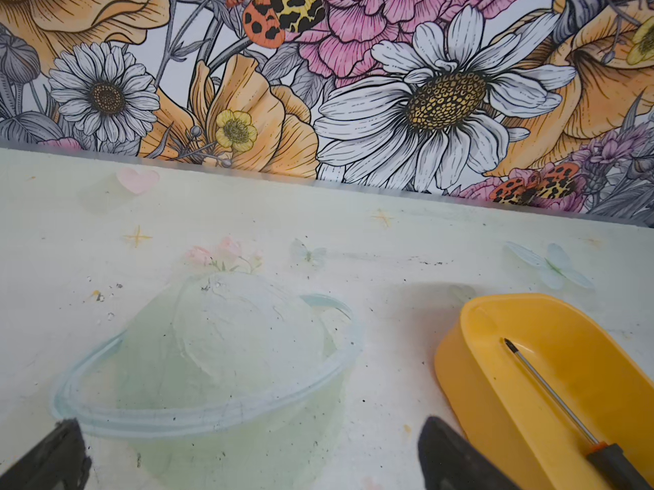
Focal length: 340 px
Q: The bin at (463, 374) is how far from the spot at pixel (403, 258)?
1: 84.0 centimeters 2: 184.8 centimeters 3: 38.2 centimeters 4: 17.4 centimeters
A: 4
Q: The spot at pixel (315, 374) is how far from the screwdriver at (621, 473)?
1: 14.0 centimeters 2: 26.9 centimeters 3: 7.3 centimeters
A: 2
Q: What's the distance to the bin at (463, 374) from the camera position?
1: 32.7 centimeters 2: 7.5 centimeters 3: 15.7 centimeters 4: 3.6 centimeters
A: 1
